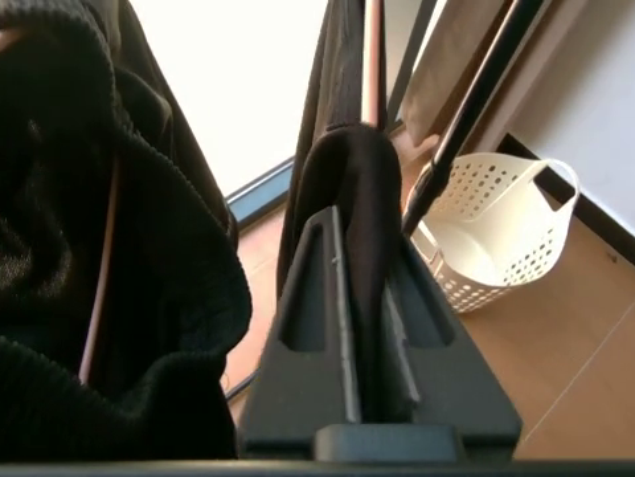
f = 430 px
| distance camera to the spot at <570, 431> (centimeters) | 112.0 |
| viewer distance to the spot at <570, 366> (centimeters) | 120.7 |
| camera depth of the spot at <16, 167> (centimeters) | 19.3 |
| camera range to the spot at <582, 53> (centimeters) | 112.2 |
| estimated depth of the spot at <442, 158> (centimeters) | 44.2 |
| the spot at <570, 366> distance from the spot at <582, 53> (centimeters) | 86.6 |
